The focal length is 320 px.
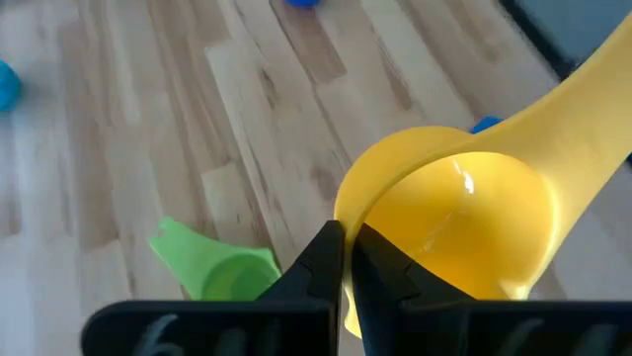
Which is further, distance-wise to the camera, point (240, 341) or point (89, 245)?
point (89, 245)

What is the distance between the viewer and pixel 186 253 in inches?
10.13

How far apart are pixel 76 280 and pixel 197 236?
131 mm

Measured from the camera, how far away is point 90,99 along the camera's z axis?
35.2 centimetres

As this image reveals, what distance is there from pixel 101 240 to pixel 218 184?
0.398 ft

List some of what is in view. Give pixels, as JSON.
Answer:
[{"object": "handle", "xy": [592, 79]}]

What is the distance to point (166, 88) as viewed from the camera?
348mm

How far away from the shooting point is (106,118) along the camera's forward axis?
342mm

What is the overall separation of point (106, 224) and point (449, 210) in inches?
12.23

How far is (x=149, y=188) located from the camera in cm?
31.1

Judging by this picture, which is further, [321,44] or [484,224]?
[321,44]

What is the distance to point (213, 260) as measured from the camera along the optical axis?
251mm

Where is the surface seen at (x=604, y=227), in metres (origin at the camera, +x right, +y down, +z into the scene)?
(0.241, 0.039, 0.266)

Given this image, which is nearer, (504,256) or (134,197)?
(504,256)

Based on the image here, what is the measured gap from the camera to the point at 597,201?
0.899 feet

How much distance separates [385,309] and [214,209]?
0.257 m

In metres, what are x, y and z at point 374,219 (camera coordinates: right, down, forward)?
(0.022, 0.015, 0.123)

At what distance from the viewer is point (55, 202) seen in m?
0.315
